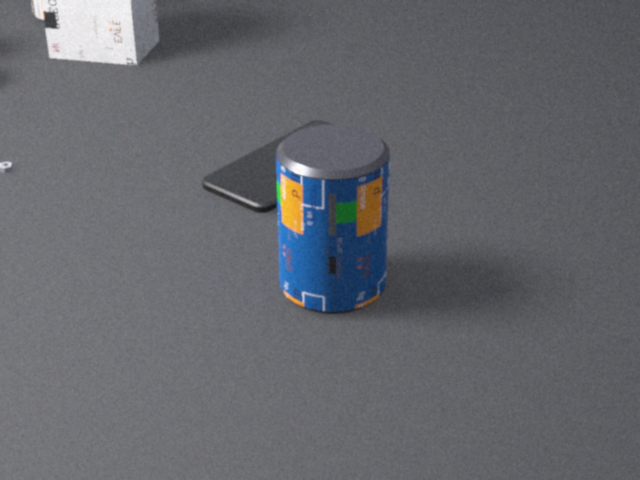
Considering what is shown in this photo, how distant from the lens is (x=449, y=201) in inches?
34.54

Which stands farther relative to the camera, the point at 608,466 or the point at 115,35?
the point at 115,35

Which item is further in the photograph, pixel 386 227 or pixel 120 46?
pixel 120 46

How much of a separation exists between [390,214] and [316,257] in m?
0.154

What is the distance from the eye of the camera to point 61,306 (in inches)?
29.79

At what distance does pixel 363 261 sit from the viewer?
28.64 inches

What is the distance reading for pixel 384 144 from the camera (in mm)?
722

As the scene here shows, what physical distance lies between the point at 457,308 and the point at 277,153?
0.163 m

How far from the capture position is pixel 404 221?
0.851m

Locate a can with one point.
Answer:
(332, 217)

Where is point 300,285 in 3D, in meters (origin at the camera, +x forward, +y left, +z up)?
(0.739, 0.013, -0.030)

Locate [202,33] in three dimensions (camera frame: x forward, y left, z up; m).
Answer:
(1.189, 0.126, 0.222)

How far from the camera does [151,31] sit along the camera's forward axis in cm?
114.3

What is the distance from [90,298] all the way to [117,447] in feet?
0.513

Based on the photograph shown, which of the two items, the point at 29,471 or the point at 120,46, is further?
the point at 120,46

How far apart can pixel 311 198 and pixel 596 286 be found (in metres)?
0.221

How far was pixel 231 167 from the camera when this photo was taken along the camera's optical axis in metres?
0.910

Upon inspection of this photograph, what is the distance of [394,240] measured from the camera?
82.8cm
